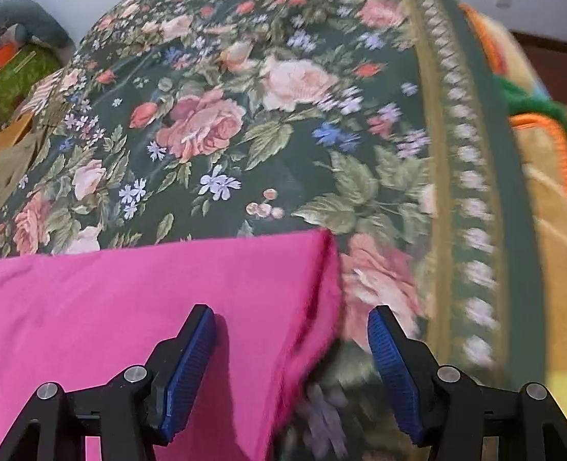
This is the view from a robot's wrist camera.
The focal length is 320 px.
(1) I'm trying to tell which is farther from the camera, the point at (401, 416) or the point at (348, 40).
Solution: the point at (348, 40)
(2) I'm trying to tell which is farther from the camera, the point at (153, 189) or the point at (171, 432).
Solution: the point at (153, 189)
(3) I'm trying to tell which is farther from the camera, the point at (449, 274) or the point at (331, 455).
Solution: the point at (449, 274)
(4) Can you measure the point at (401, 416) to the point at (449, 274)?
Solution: around 80 mm
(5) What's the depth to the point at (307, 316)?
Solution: around 117 mm
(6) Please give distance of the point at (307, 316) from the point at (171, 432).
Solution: around 67 mm
